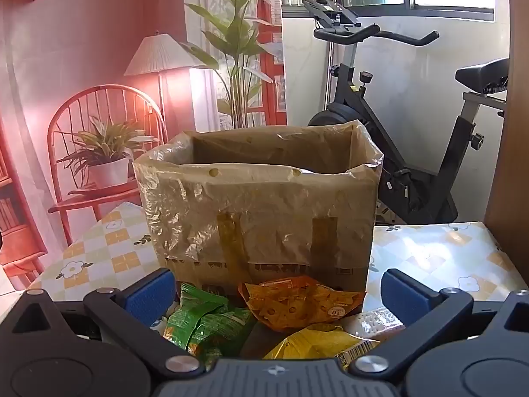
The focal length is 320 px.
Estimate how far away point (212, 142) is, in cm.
54.1
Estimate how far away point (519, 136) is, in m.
0.472
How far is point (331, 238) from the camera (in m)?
0.365
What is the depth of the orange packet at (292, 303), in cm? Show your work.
Physical size ≈ 12.4 cm
Endpoints: (249, 309), (365, 294)
Size in pixels = sqrt((365 - 249)^2 + (309 - 294)^2) = 117 px
Distance = focal length * physical size / size in pixels = 320 * 12.4 / 117 = 33.9 cm
